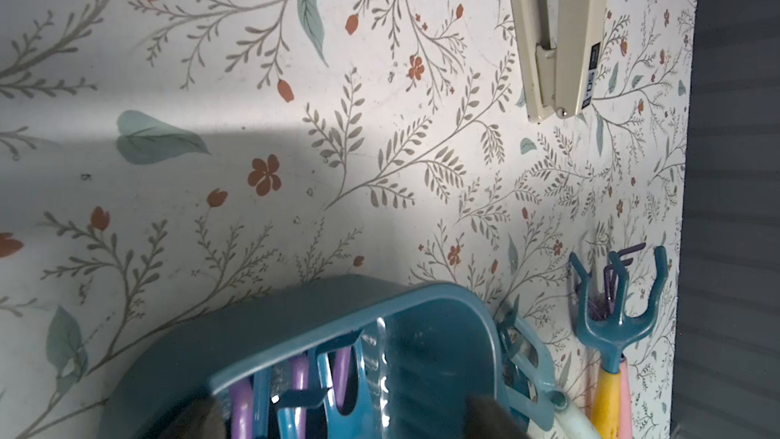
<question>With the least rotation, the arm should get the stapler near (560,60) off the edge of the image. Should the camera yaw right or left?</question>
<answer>left</answer>
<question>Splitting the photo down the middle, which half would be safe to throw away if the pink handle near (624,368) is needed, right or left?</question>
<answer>left</answer>
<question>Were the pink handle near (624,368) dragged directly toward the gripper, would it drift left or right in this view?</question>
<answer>left</answer>
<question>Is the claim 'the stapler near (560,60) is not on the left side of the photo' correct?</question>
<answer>yes</answer>
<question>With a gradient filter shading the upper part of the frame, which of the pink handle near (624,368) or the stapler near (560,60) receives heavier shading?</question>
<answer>the stapler</answer>
